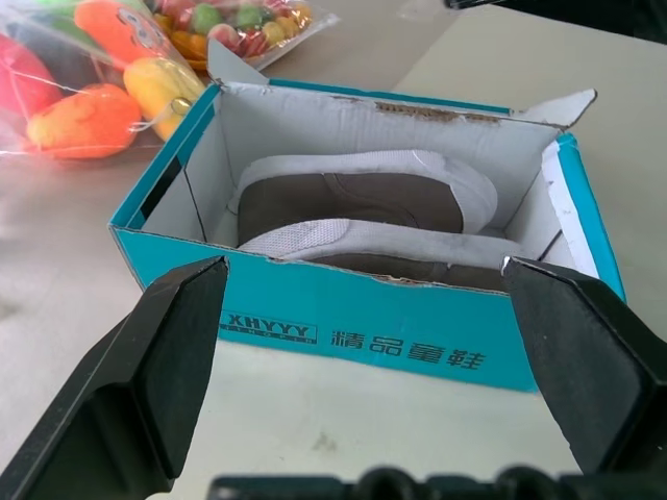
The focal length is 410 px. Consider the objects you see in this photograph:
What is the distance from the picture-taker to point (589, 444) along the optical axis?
0.070 meters

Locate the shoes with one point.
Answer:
[349,214]

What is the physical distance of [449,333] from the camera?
0.188 meters

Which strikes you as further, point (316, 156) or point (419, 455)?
point (316, 156)

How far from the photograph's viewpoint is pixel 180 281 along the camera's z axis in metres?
0.080

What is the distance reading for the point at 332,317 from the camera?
0.193 m

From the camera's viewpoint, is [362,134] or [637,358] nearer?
[637,358]

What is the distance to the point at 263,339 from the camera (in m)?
0.223

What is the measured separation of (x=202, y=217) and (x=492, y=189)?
17.3 centimetres

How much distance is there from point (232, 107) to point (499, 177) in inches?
6.79

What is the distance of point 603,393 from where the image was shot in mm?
67

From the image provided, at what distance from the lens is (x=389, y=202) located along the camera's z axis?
0.776 ft

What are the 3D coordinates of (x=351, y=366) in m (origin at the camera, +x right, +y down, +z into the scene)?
(0.010, 0.064, 0.229)

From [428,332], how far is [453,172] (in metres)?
0.095

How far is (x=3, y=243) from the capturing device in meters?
0.279

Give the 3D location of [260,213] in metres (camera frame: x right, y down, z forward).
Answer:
(-0.043, -0.023, 0.239)

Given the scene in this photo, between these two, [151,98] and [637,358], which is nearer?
[637,358]

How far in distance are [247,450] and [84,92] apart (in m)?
0.282
